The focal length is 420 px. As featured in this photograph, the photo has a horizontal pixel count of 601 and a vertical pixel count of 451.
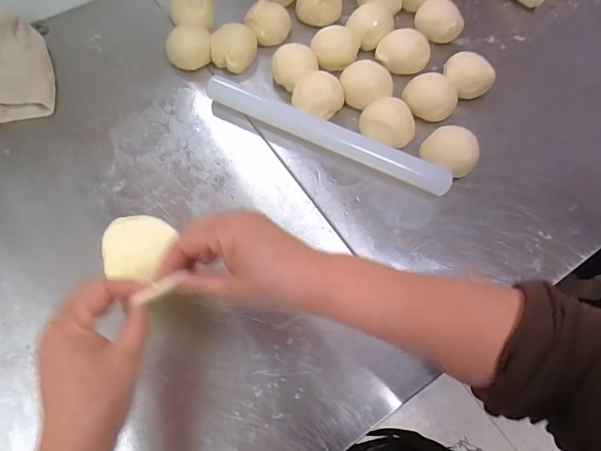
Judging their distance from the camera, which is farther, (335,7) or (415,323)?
(335,7)

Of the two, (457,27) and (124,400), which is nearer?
(124,400)

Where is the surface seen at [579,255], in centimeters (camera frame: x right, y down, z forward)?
(30.7, 3.3, 45.8)

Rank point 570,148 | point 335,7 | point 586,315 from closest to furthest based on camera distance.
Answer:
point 586,315 < point 570,148 < point 335,7

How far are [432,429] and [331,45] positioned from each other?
1056 millimetres

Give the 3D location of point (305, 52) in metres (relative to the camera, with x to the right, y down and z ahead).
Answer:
(0.006, -0.225, 0.540)

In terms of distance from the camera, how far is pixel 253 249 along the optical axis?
301 millimetres

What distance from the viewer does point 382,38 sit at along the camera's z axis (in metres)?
0.569

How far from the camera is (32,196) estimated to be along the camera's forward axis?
0.486 metres

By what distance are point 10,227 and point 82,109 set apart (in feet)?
0.567

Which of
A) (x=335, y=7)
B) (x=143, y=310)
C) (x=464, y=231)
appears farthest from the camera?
(x=335, y=7)

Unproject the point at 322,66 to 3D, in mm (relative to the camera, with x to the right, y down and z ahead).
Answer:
(30, -214, 559)

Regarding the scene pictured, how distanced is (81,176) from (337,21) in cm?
41.1

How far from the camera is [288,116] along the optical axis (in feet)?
1.727

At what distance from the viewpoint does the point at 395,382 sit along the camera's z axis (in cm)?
39.6

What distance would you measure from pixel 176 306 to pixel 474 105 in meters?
0.451

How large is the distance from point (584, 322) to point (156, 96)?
1.716 ft

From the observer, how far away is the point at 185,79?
567 millimetres

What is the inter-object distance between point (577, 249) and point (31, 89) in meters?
0.688

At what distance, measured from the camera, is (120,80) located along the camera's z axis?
1.844ft

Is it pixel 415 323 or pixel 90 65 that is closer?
pixel 415 323

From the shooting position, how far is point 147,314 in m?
0.307

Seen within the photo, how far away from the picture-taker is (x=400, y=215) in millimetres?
481
